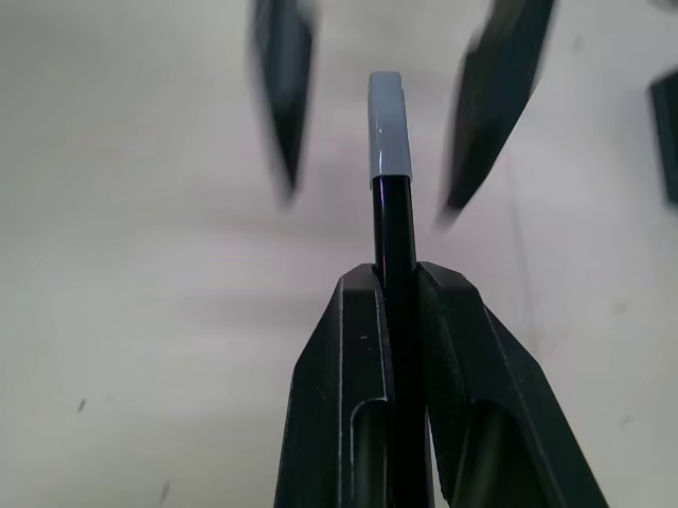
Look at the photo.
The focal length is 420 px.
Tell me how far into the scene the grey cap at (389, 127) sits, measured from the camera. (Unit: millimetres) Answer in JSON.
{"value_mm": 107}
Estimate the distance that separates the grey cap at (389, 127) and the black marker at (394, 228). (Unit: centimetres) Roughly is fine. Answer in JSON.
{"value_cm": 3}
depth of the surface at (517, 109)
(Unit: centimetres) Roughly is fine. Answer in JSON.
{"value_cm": 10}
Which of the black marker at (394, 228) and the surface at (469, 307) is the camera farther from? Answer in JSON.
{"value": "black marker at (394, 228)"}
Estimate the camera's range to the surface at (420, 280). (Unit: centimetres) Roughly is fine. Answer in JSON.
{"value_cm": 9}
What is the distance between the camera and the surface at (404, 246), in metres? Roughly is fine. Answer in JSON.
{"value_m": 0.10}
